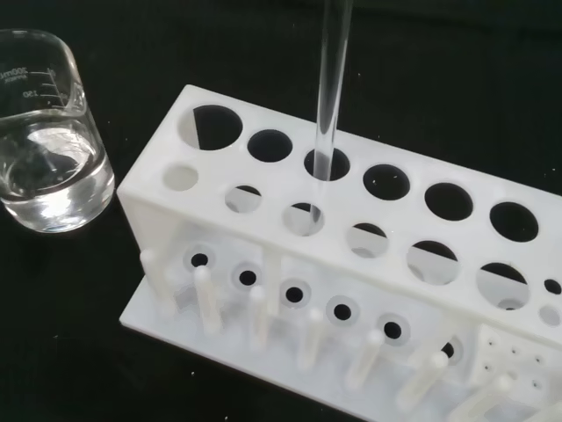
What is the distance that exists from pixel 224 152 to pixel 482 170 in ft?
0.650

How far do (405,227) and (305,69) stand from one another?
21.7 cm

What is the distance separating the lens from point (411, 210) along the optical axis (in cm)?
23.6

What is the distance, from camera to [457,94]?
40.2cm

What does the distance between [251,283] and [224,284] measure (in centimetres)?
1.6

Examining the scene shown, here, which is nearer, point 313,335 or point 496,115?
point 313,335

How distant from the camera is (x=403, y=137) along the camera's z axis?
1.237 ft

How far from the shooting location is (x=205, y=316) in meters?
0.274

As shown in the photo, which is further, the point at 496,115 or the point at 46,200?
the point at 496,115

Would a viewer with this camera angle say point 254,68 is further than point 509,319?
Yes

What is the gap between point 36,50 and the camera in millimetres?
286

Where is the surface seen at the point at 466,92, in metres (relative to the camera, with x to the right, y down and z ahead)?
(0.137, -0.089, 0.404)

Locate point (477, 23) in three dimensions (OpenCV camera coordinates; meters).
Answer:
(0.160, -0.156, 0.449)

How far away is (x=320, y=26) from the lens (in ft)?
1.442

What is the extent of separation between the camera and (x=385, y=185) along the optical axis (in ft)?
1.143

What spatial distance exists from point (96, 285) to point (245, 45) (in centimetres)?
22.2

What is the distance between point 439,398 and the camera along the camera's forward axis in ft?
0.898

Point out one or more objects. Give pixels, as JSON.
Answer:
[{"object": "glass rod", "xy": [329, 96]}]
